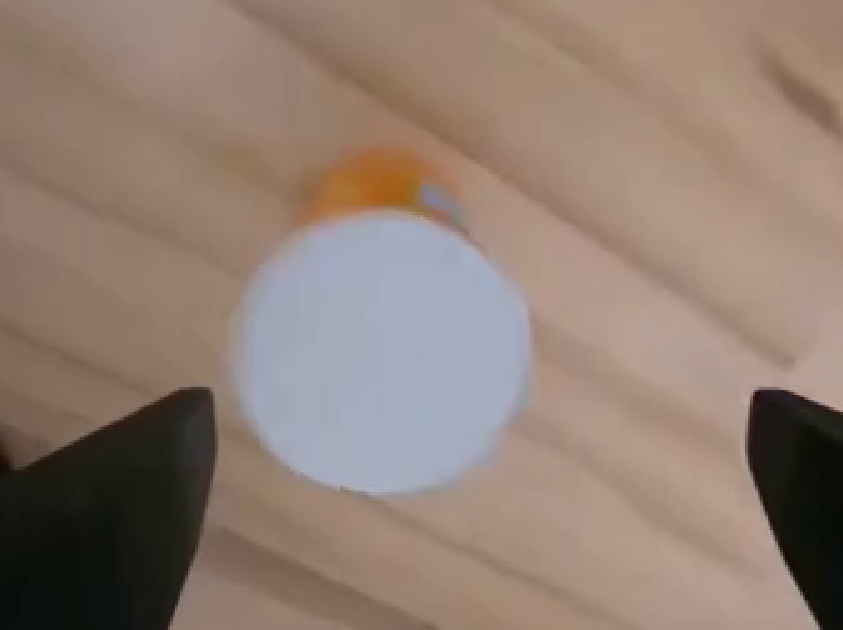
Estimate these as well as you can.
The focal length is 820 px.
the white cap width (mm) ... 45
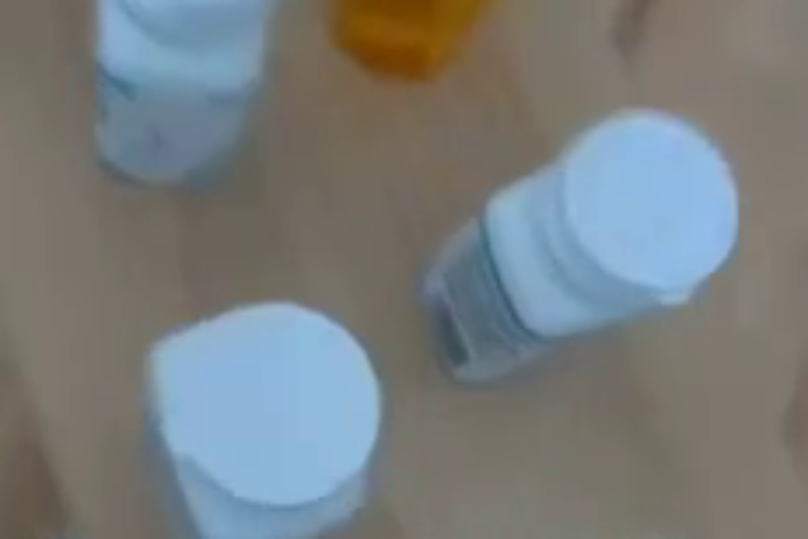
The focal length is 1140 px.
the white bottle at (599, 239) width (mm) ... 36
